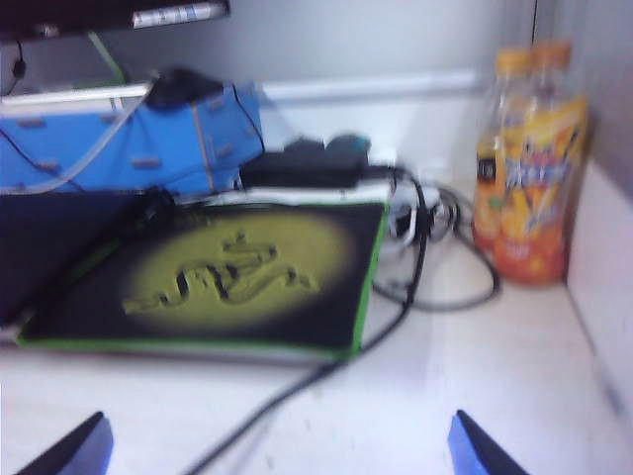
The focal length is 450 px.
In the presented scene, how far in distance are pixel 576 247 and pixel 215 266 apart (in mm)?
333

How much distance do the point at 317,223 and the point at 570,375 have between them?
0.26m

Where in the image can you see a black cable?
(418, 267)

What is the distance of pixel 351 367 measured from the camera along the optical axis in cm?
37.2

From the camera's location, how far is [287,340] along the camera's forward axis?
312mm

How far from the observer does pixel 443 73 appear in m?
0.67

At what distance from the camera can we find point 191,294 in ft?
1.25

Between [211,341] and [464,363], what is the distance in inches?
7.87

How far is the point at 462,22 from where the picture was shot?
0.64m

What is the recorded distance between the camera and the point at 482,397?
0.33 meters

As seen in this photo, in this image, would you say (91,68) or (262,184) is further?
(91,68)

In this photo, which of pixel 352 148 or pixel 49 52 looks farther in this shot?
pixel 49 52

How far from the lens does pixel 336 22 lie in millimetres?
674

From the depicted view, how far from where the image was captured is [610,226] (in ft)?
1.11

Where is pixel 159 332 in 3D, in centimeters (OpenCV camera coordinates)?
(-12.2, 7.2, 34.0)

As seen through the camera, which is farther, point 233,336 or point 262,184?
point 262,184

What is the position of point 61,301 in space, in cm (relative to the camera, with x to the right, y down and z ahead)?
(-22.7, 5.7, 39.4)

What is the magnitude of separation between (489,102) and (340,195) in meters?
0.19
